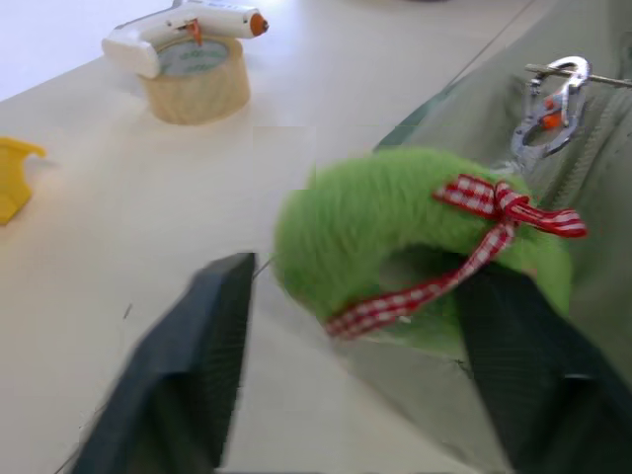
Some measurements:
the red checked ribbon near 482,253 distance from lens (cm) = 8.3
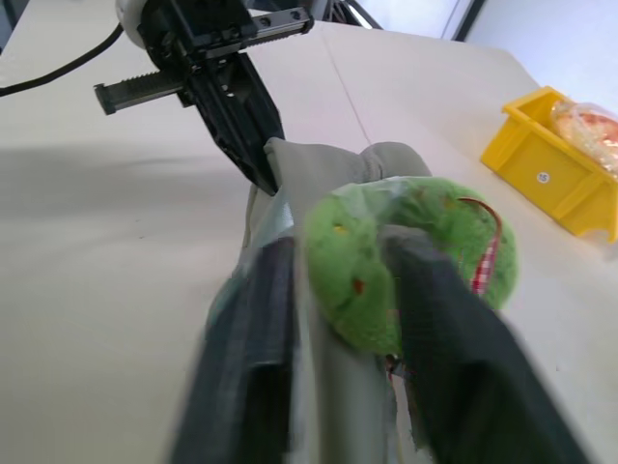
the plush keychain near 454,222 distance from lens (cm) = 12.2
